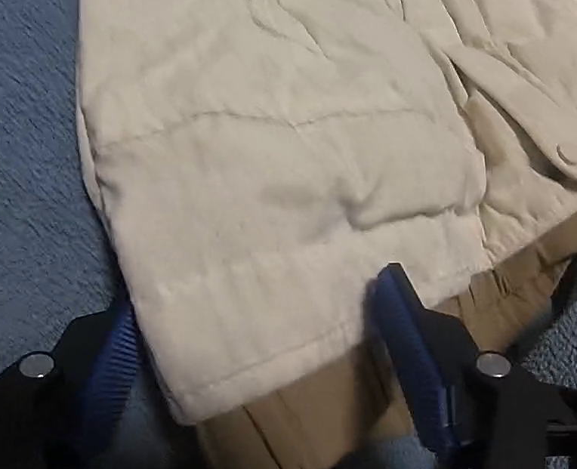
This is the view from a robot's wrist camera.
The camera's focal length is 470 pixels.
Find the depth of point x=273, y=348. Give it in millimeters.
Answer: about 103 millimeters
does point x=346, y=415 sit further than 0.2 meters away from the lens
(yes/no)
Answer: no
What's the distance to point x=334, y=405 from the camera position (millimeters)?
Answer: about 109 millimeters
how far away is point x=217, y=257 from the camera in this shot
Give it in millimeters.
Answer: about 101 millimeters
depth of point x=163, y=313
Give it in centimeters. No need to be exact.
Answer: about 9 centimeters
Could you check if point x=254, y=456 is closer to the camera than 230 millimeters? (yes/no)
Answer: yes
